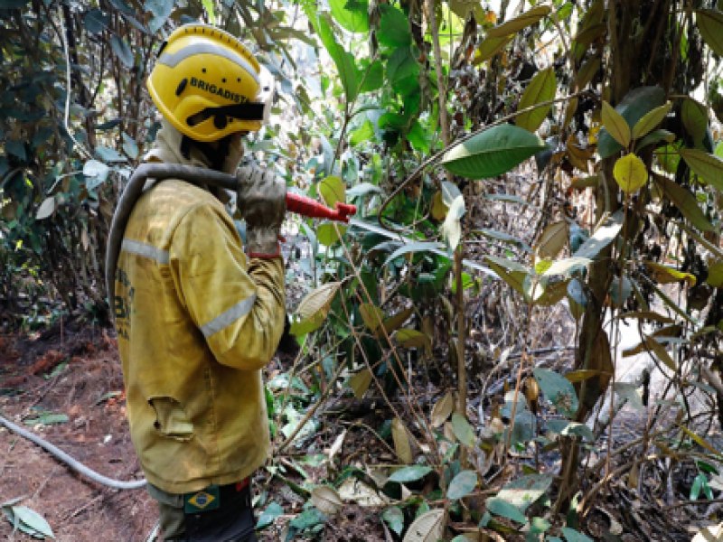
What's the minimum gripper opening that fits around the yellow helmet at <208, 84> in metres? Round it. Answer in JSON.
Answer:
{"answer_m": 0.2}
Width of the gray glove at <261, 210> please. [metres] Round it. Answer in JSON.
Answer:
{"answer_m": 0.1}
The gray glove at <261, 210> and the twig at <455, 143>: distance in metres? Round it. Answer in JSON.
Answer:
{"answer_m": 0.4}
